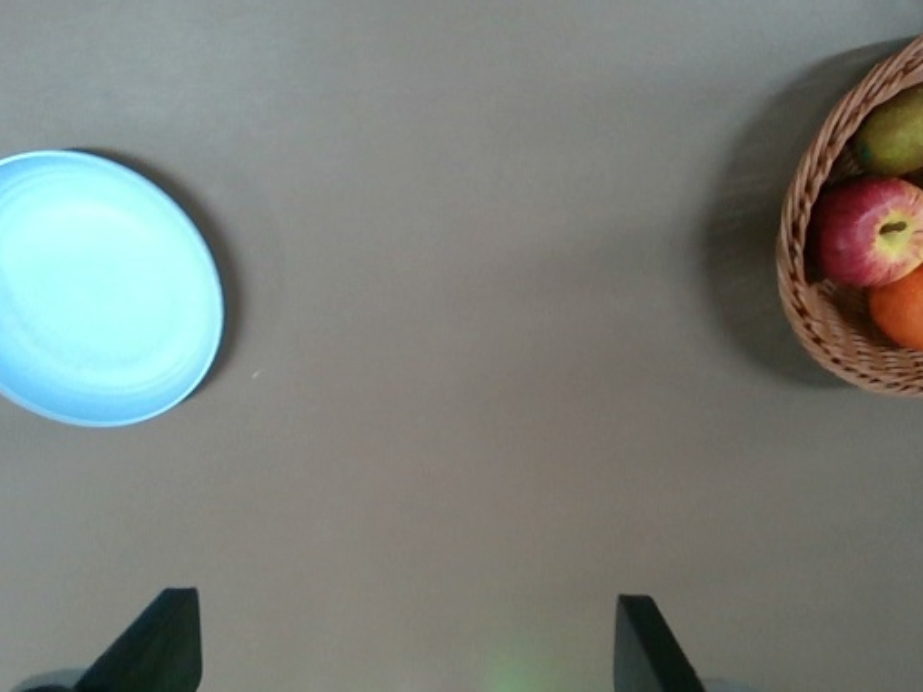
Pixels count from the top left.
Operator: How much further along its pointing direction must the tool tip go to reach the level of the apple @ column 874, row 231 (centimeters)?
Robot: 28.4 centimeters
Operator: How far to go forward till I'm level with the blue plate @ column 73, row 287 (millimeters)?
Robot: 349 millimeters
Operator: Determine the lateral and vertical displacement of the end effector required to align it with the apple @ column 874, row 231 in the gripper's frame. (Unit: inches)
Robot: right: 10.7 inches, up: 4.9 inches
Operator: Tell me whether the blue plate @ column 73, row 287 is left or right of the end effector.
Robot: left
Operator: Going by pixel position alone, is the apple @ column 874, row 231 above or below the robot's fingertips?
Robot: above
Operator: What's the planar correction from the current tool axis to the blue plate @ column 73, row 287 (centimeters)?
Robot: left: 26.4 centimeters, up: 9.1 centimeters
